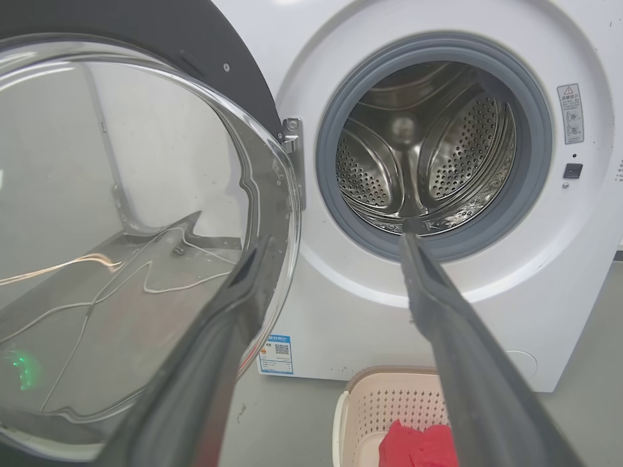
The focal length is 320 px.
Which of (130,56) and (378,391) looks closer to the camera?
(130,56)

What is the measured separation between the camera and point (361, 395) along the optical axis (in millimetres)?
537

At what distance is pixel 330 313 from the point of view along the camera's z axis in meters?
0.585

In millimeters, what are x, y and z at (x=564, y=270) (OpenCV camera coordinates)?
(404, 61, 466)

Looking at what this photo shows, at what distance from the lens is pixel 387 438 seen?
526 millimetres

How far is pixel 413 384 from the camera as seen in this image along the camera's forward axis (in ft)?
1.776

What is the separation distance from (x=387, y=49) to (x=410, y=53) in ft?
0.101

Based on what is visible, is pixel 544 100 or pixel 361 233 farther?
pixel 361 233

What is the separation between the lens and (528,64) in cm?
37.1

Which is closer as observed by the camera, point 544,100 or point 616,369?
point 544,100

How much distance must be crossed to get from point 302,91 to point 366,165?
0.401 m

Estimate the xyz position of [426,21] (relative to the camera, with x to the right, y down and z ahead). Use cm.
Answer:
(14.2, -26.4, 37.0)

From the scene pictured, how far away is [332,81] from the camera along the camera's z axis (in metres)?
0.429

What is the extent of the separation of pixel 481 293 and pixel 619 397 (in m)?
0.441

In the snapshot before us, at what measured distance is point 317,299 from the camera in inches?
22.60

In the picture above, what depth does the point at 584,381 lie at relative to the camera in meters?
0.633

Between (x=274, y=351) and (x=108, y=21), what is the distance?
0.579 meters

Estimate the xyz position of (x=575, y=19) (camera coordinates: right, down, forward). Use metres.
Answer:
(0.310, -0.254, 0.325)

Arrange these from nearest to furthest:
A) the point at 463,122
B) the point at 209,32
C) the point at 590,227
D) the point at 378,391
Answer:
1. the point at 209,32
2. the point at 590,227
3. the point at 378,391
4. the point at 463,122

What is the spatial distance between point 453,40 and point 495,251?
32.4cm

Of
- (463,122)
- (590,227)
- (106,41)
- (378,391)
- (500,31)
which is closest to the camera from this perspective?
(106,41)

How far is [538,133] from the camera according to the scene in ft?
1.324

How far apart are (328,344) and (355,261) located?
0.187 metres
